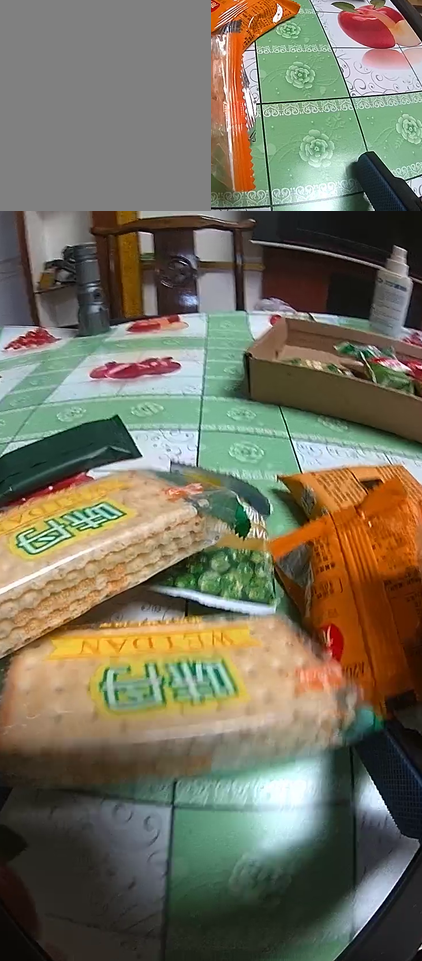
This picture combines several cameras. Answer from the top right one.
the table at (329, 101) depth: 141 millimeters.
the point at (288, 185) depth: 108 millimeters.
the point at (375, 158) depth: 108 millimeters.
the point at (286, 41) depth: 164 millimeters.
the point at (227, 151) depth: 76 millimeters.
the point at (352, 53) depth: 171 millimeters.
